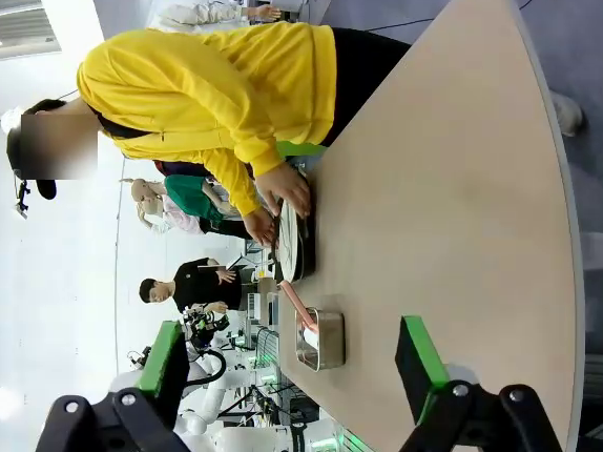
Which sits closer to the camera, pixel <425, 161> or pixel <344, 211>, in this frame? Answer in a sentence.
Pixel <425, 161> is nearer the lens.
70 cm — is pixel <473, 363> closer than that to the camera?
Yep.
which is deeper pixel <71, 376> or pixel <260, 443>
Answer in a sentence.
Pixel <71, 376> lies farther out.
